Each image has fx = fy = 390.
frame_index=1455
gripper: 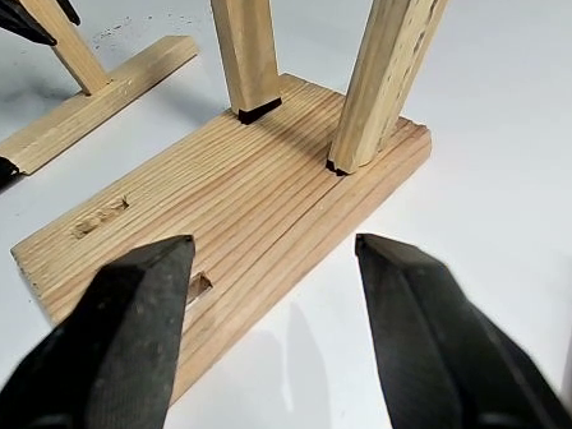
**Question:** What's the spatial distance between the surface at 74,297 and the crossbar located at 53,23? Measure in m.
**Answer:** 0.24 metres

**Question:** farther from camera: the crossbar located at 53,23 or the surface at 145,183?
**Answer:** the crossbar located at 53,23

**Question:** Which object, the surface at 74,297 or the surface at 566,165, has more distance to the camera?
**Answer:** the surface at 566,165

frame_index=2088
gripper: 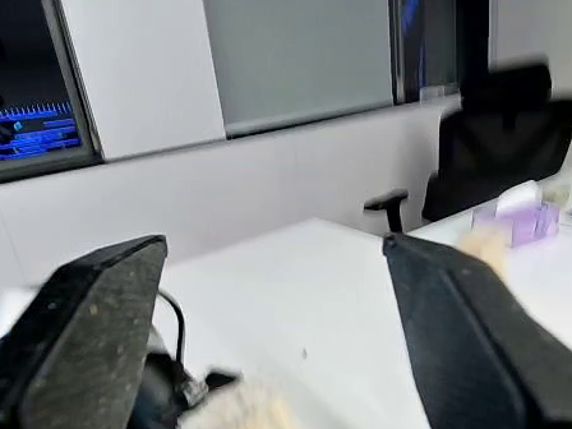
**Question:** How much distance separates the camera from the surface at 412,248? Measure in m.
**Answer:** 0.08 metres

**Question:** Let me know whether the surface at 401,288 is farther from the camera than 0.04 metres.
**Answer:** yes

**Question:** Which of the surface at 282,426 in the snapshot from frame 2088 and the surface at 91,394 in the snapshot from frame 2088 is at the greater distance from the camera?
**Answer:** the surface at 282,426 in the snapshot from frame 2088

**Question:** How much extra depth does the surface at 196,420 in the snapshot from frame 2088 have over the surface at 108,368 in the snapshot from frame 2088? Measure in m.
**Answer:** 0.08 metres

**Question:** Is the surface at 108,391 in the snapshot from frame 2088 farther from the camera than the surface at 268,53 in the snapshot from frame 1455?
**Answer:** no

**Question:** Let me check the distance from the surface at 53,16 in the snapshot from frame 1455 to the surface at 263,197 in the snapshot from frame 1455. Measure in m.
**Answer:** 0.24 metres

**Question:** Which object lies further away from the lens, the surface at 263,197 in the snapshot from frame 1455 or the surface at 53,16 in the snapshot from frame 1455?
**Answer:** the surface at 53,16 in the snapshot from frame 1455

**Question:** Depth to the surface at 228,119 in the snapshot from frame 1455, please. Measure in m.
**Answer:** 0.28 metres

